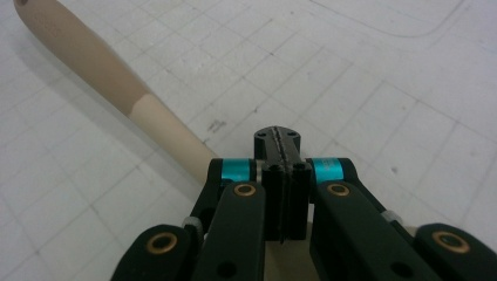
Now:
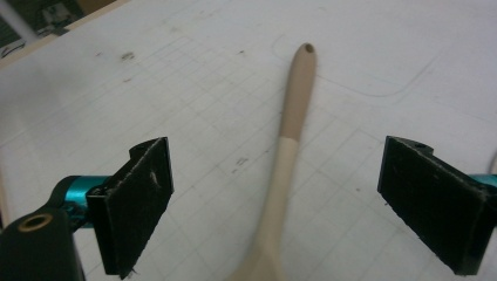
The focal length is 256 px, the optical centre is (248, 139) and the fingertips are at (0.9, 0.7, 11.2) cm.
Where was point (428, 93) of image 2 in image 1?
[469, 35]
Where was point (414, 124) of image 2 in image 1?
[457, 77]
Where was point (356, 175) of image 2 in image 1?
[390, 146]
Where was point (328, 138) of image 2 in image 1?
[344, 93]
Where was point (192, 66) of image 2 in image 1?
out of view
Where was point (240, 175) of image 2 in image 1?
[217, 147]
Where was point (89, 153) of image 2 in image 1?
out of view
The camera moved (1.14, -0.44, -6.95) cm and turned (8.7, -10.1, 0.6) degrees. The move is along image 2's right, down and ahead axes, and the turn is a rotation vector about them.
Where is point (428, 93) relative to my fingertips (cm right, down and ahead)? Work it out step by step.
In image 1: (469, 35)
Lens distortion: small
With the camera's turn undone = (469, 35) rotated by (-8.7, 10.1, -0.6) degrees = (545, 60)
Disparity in x = 545 − 428 = 117 px
Pixels from centre = 545 − 248 = 297 px
Depth = (focal length × move right − pixels from centre × move ahead) ÷ disparity = (256 × 1.14 − 297 × (-6.95)) ÷ 117 = (291.84 − (-2064.15)) ÷ 117 = 2355.99 ÷ 117 = 20.1 cm
Right of the camera ≈ 14.3 cm
Down from the camera ≈ -3.7 cm
Offset = (right, down, depth) − fingertips = (14.3, -3.7, 20.1) − (0.9, 0.7, 11.2) = (13.4, -4.4, 8.9) cm
Between the fingers? no
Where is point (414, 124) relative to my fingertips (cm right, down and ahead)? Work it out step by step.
In image 1: (457, 77)
Lens distortion: small
With the camera's turn undone = (457, 77) rotated by (-8.7, 10.1, -0.6) degrees = (537, 107)
Disparity in x = 537 − 414 = 123 px
Pixels from centre = 537 − 248 = 289 px
Depth = (focal length × move right − pixels from centre × move ahead) ÷ disparity = (256 × 1.14 − 289 × (-6.95)) ÷ 123 = (291.84 − (-2008.55)) ÷ 123 = 2300.39 ÷ 123 = 18.7 cm
Right of the camera ≈ 12.3 cm
Down from the camera ≈ -1.1 cm
Offset = (right, down, depth) − fingertips = (12.3, -1.1, 18.7) − (0.9, 0.7, 11.2) = (11.4, -1.8, 7.5) cm
Between the fingers? no
